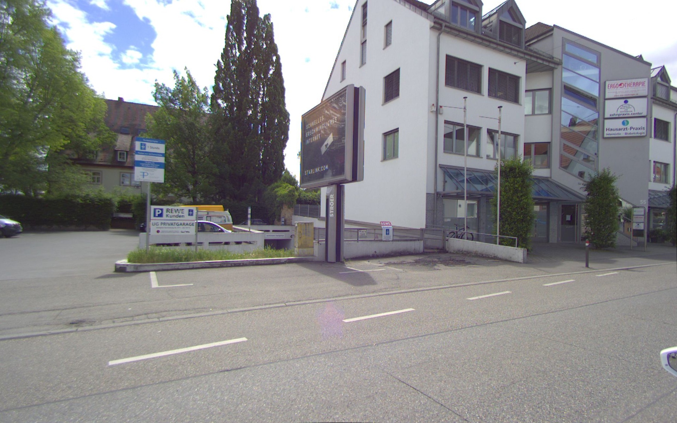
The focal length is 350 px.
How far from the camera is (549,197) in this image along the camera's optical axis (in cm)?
2089

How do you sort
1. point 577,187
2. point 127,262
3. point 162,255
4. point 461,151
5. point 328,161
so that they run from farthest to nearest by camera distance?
point 577,187 → point 461,151 → point 328,161 → point 162,255 → point 127,262

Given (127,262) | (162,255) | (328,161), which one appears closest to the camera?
(127,262)

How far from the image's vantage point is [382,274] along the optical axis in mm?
8860

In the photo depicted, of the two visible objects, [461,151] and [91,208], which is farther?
[91,208]

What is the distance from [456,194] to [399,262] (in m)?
8.64

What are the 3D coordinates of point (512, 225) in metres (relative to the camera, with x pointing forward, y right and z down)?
(14.58, 7.18, 0.48)

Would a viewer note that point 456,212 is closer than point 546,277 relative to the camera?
No

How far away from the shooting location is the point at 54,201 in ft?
103

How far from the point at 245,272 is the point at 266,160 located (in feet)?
112

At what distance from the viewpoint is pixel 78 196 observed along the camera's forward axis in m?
32.5

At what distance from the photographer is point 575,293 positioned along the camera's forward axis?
7.24 m

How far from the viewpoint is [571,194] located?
20819 millimetres

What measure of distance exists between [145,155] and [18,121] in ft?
98.8

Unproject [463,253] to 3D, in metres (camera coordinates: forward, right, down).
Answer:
(13.30, 4.69, 1.45)

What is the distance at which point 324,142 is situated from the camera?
39.2 ft

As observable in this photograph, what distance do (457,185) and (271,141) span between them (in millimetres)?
28756

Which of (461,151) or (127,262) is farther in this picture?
(461,151)

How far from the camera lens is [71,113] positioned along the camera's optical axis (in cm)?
3313

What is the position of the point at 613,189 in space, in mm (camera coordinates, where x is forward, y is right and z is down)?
(20030, 15710, -1350)

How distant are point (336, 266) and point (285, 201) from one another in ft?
84.6

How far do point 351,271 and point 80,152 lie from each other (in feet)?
167

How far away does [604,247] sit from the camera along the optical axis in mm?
17430
